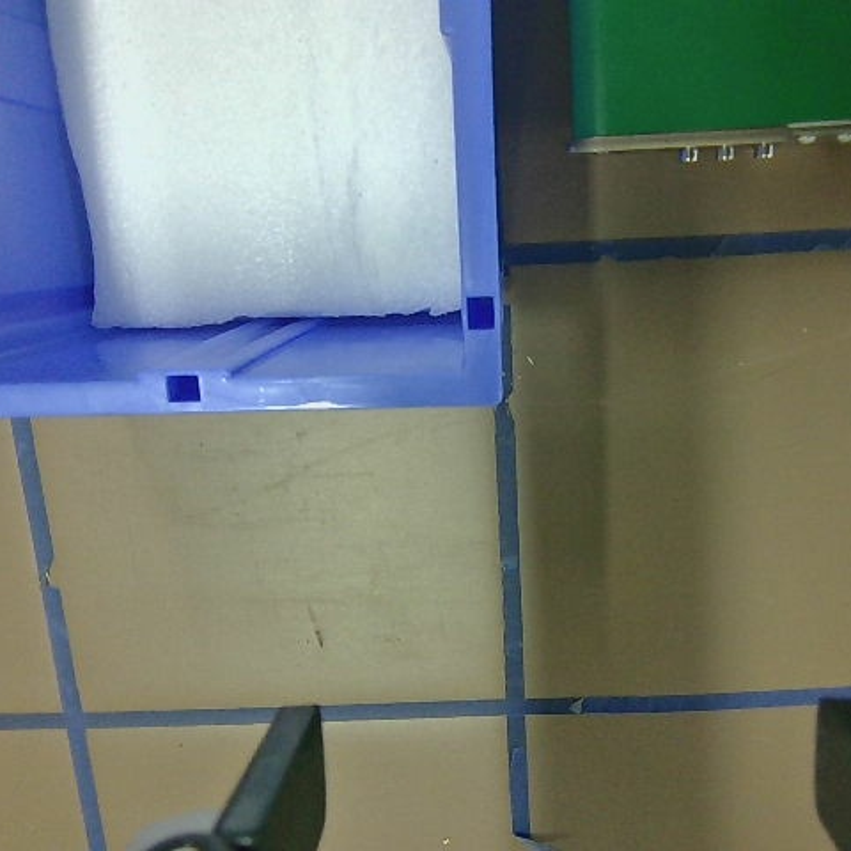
claw alignment to the blue bin at (16, 350) ... 0.198 m left; 0.070 m up
the blue bin at (16, 350) depth along approach from the jaw tips ... 0.160 m
